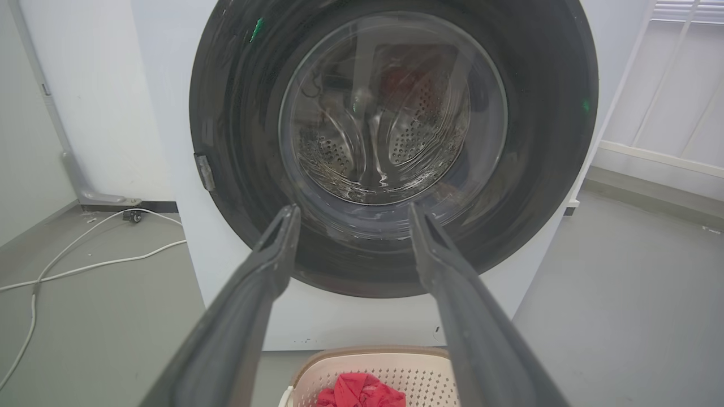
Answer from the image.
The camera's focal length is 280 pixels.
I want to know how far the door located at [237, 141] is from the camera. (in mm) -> 344 millimeters
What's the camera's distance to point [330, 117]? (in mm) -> 401 millimeters
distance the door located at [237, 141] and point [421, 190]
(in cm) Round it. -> 29 centimeters
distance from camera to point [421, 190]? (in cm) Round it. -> 47 centimeters
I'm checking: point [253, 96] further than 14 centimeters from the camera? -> Yep
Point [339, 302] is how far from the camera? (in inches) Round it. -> 20 inches
